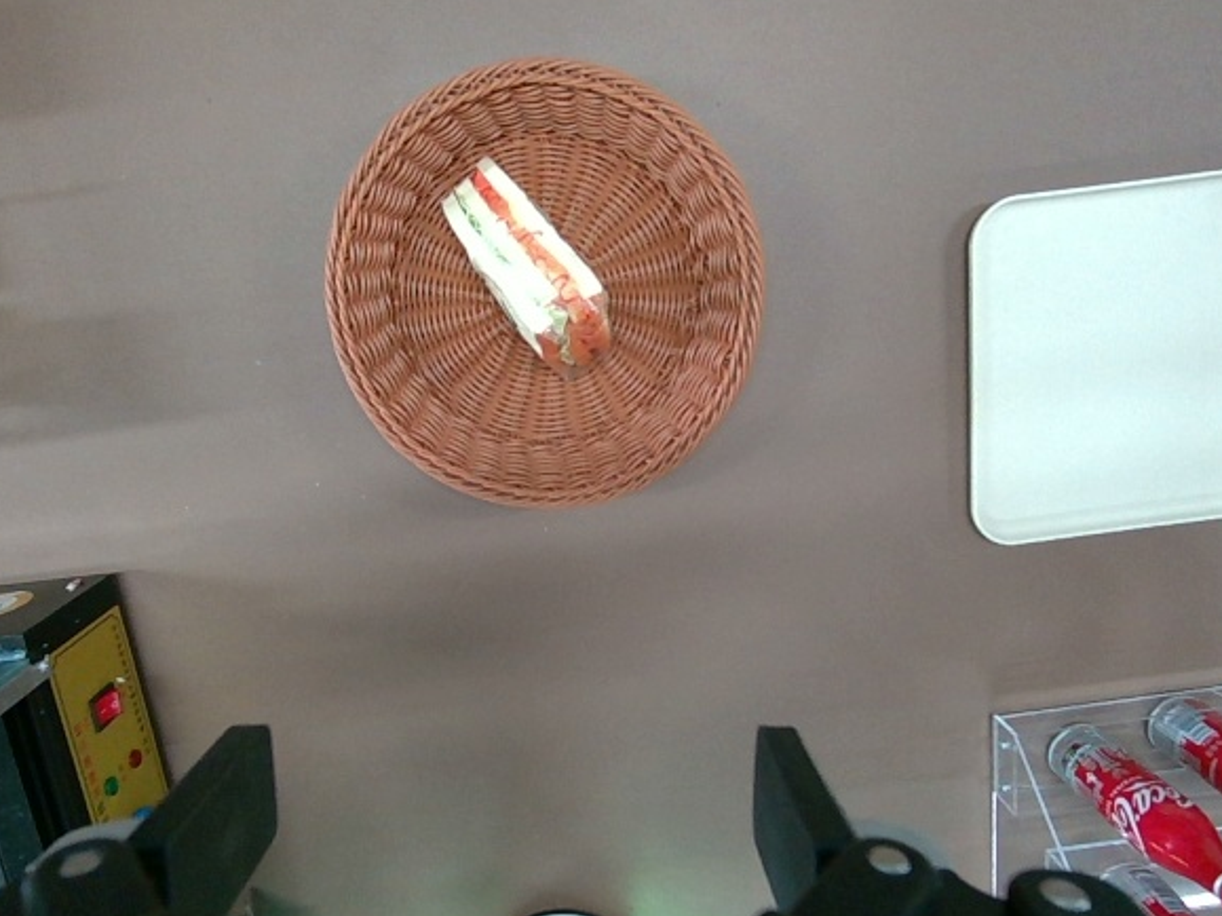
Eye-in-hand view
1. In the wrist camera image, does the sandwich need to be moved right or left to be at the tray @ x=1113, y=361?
right
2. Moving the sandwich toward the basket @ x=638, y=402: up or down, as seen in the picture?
down
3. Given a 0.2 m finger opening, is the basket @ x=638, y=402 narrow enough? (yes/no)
no
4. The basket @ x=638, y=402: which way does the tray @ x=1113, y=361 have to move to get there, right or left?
left
